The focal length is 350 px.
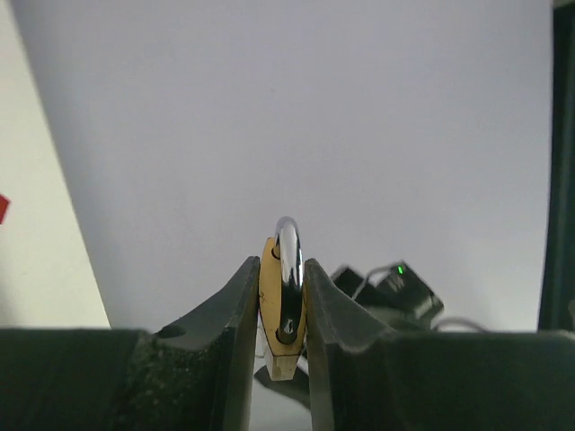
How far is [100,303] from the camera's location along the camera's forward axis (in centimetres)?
61.7

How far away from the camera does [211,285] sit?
721 millimetres

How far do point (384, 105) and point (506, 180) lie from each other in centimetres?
32.3

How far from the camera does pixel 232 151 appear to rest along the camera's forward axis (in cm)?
66.1

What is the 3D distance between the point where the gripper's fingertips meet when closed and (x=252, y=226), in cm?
55.8

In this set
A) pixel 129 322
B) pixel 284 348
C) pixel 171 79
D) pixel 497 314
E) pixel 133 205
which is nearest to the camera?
pixel 284 348

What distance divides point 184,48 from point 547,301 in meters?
0.977

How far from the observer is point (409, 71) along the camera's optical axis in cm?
66.3

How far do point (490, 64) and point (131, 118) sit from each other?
694 millimetres

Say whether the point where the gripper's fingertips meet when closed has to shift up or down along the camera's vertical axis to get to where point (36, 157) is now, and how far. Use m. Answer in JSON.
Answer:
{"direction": "up", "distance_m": 0.110}

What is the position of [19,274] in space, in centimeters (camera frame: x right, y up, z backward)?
(-33.2, -6.6, -42.5)

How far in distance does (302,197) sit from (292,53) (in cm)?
26.6

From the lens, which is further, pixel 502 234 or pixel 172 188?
pixel 502 234

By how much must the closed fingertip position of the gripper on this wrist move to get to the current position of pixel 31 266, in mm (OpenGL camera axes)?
(-332, -41, -301)

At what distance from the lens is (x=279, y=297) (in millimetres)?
127

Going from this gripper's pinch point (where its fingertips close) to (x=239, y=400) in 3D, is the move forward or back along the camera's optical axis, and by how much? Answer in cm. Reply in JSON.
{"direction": "back", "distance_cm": 5.8}

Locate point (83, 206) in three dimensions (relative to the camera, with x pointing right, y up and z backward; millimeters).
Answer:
(-383, 27, -644)

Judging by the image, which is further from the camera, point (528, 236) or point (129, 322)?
point (528, 236)

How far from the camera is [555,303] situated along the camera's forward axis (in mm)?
833

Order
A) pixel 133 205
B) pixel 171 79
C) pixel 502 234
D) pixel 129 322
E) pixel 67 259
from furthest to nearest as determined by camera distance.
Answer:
pixel 502 234, pixel 129 322, pixel 133 205, pixel 171 79, pixel 67 259

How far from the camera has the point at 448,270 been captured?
77.8 centimetres

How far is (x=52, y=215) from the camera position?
1.699 ft

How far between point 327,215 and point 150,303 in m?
0.404

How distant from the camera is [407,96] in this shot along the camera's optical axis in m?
0.673

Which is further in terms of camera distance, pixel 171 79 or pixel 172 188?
pixel 172 188

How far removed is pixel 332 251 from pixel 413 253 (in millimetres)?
182

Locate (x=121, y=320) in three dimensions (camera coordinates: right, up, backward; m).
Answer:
(-0.341, -0.203, -0.708)
